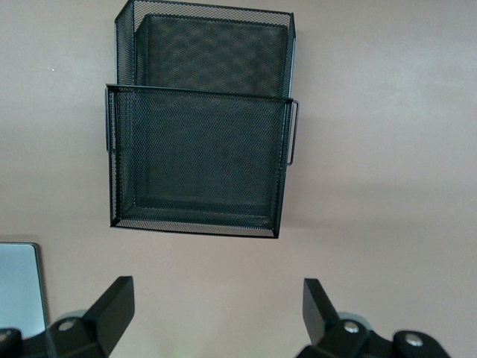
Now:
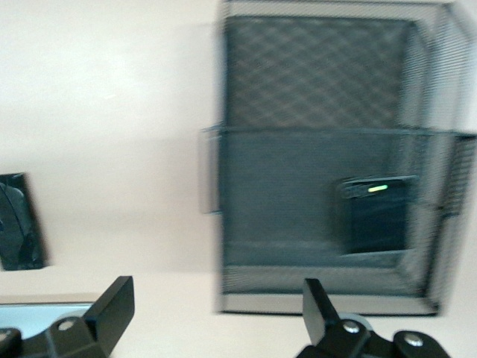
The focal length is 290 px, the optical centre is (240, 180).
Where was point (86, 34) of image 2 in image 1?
[37, 19]
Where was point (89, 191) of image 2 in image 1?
[35, 145]
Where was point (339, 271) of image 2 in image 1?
[224, 213]
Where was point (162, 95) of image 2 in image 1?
[96, 70]
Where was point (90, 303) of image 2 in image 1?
[32, 241]
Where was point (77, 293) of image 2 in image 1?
[22, 232]
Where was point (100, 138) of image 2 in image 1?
[46, 102]
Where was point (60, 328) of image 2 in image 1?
on the gripper
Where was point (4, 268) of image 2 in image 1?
out of view
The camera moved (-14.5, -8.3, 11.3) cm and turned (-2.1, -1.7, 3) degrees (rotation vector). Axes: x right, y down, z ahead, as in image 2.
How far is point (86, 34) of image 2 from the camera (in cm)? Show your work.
Same point in image 1: (37, 19)
Lens distortion: small
With the camera's turn undone = (37, 19) rotated by (2.1, 1.7, -3) degrees = (37, 19)
Disparity in x = 37 − 86 = -49 px
Pixels from centre = 37 − 240 = -203 px
Depth = (focal length × move right − pixels from centre × move ahead) ÷ disparity = (290 × (-14.5) − (-203) × 11.3) ÷ (-49) = (-4205 − (-2293.9)) ÷ (-49) = -1911.1 ÷ (-49) = 39.0 cm
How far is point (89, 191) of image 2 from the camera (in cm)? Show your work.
Same point in image 1: (35, 145)
Lens distortion: small
With the camera's turn undone = (35, 145) rotated by (2.1, 1.7, -3) degrees = (45, 145)
Disparity in y = 145 − 191 = -46 px
Pixels from centre = 145 − 180 = -35 px
Depth = (focal length × move down − pixels from centre × move ahead) ÷ disparity = (290 × (-8.3) − (-35) × 11.3) ÷ (-46) = (-2407 − (-395.5)) ÷ (-46) = -2011.5 ÷ (-46) = 43.7 cm
